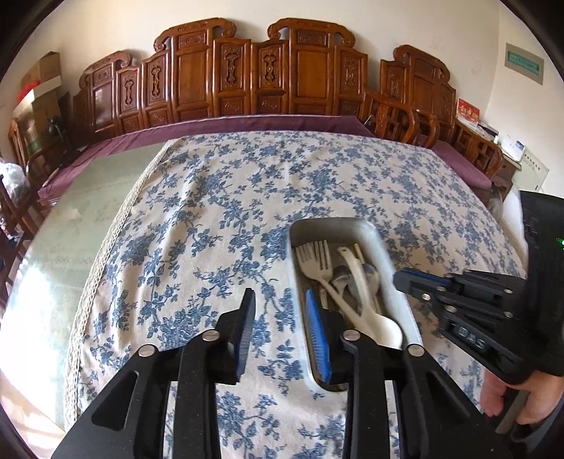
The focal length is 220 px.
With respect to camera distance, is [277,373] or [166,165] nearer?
[277,373]

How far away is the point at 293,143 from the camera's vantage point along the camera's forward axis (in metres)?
0.561

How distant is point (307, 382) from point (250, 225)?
243 mm

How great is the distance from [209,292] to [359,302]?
0.189 m

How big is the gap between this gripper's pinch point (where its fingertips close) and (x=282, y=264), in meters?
0.167

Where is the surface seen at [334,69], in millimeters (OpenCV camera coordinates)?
(310, -1008, 957)

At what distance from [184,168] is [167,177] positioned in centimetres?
4.7

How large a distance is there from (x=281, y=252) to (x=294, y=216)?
8.0cm

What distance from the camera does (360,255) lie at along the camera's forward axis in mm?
305

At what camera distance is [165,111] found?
102.4cm

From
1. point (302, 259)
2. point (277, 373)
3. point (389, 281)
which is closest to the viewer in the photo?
point (277, 373)

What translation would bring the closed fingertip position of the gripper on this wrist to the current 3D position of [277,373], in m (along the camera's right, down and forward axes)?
(-0.005, 0.107, 0.070)

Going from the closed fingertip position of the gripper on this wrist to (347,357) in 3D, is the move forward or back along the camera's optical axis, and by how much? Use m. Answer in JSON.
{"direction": "back", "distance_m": 0.064}

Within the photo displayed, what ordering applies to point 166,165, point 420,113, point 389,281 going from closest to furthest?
point 389,281, point 166,165, point 420,113

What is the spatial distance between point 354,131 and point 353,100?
322mm

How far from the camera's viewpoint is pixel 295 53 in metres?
0.899

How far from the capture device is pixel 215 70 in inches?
36.47

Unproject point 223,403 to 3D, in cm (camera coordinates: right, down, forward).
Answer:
(-6.1, 17.1, 17.4)

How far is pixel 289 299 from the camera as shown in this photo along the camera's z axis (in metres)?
0.263

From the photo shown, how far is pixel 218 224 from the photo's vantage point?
344mm

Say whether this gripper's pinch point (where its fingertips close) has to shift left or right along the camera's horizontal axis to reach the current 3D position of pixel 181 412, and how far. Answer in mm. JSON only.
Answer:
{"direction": "left", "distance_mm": 28}

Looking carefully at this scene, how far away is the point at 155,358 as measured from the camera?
63 mm

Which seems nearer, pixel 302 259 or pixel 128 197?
pixel 302 259

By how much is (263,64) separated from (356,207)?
43.81 inches

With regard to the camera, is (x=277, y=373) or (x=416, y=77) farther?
(x=416, y=77)

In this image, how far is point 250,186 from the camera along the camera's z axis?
0.416 m

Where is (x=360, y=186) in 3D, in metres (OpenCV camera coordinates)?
(0.168, -0.115, 0.436)
